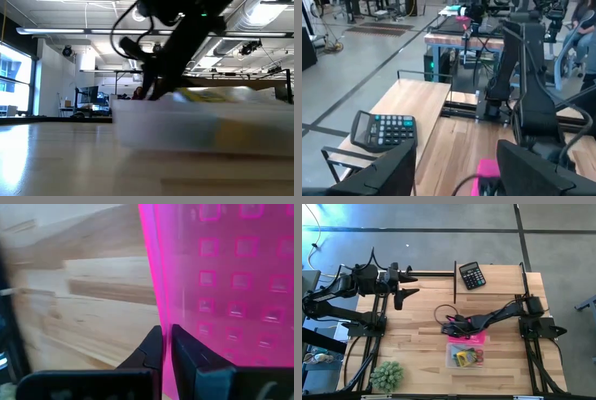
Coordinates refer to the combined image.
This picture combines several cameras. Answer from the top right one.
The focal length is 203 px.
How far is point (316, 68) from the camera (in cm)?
344.9
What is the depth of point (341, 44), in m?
4.33
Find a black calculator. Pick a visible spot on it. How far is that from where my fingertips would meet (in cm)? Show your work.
Where the fingertips would meet: pixel (460, 149), depth: about 11.0 cm
Black calculator: pixel (383, 130), depth: about 48.6 cm
Ahead = object depth - fingertip depth = 48.6 - 11.0 = 37.6 cm
Right of the fingertips: about -14.9 cm
Down from the fingertips: about 1.9 cm
Straight-line distance = sqrt(ahead^2 + right^2 + down^2) = sqrt(37.6^2 + (-14.9)^2 + 1.9^2) = 40.5 cm
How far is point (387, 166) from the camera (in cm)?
7.3
